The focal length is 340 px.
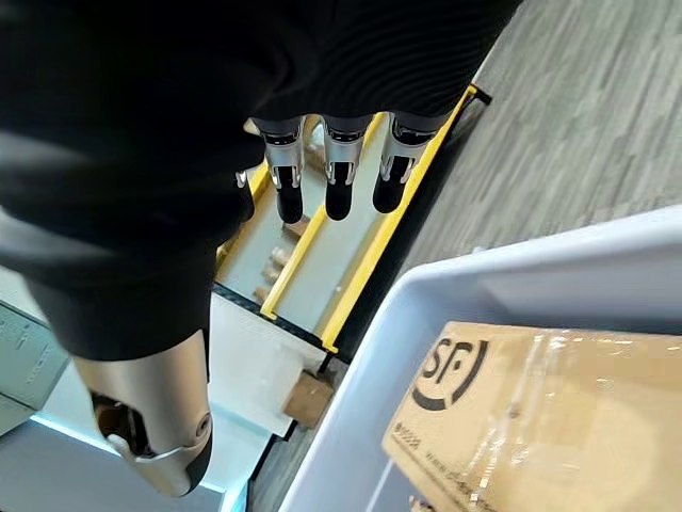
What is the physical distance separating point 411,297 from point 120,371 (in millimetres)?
232

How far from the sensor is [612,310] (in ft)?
0.43

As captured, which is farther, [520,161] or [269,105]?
[520,161]

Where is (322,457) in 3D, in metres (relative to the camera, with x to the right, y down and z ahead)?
(-0.002, 0.146, 0.268)

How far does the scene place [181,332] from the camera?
0.07 m

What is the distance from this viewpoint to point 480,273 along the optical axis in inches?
7.14

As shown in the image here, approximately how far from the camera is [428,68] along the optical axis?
3.02 inches

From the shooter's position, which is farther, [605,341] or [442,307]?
[442,307]

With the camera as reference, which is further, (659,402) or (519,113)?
(519,113)

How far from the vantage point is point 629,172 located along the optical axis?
629mm

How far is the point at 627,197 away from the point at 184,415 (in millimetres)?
798

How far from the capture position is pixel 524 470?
130mm

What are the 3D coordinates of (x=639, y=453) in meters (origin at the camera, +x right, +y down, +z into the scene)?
(0.094, 0.054, 0.100)

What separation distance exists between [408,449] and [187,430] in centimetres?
16.2

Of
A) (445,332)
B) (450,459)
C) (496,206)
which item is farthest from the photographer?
(496,206)

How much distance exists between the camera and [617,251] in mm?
107

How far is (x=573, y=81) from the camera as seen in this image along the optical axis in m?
0.95

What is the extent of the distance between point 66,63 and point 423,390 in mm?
228

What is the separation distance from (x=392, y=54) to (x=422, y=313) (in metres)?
0.23

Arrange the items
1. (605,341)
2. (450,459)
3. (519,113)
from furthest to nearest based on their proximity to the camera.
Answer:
(519,113) > (450,459) > (605,341)

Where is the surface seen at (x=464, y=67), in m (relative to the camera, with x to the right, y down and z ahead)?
(0.033, -0.048, 0.079)

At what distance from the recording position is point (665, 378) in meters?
0.10

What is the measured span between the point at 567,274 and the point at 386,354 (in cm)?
16.8
